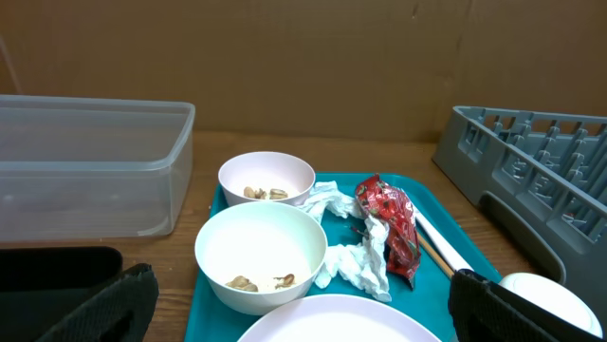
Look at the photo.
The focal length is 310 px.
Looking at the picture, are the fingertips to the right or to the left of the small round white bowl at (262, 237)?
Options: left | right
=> right
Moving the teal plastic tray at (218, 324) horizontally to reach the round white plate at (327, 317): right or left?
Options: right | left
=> right
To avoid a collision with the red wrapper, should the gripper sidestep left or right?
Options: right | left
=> left
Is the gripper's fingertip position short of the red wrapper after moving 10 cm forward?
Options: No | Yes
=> Yes
